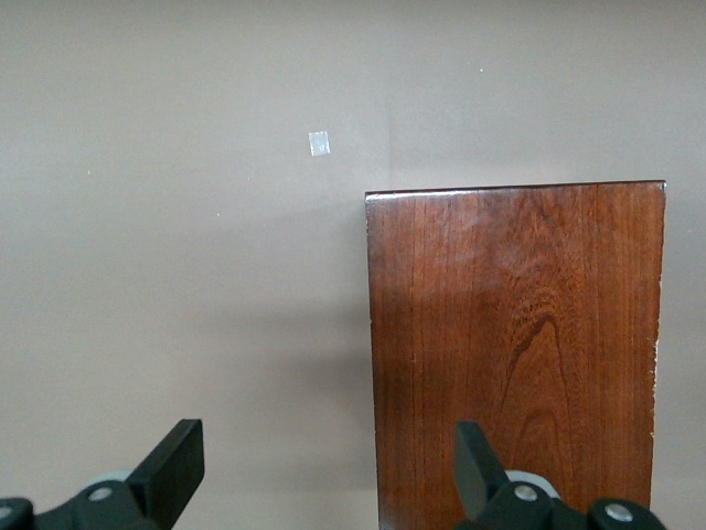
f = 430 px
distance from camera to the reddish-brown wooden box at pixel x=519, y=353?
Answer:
380 millimeters
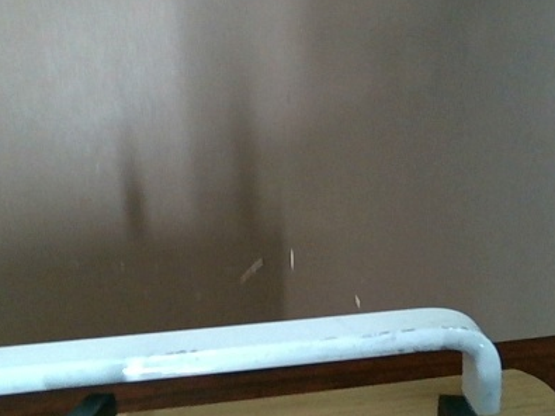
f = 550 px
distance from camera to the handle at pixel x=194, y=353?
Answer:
145 millimeters
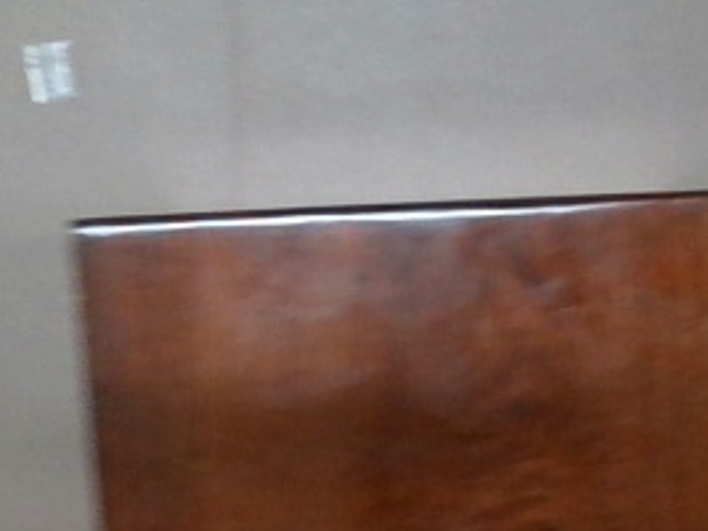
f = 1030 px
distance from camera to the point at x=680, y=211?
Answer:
345 millimeters
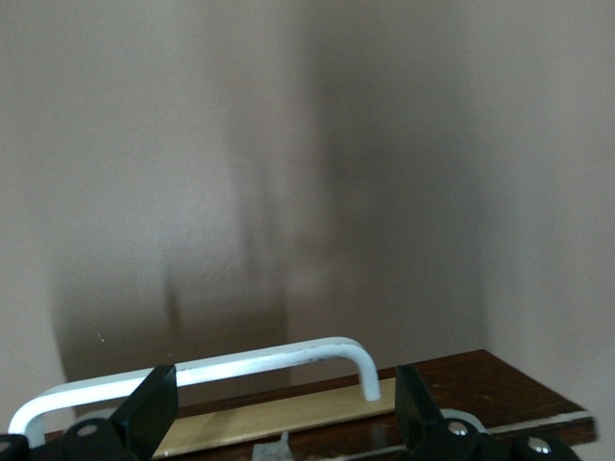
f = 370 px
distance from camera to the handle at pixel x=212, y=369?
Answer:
180 millimeters
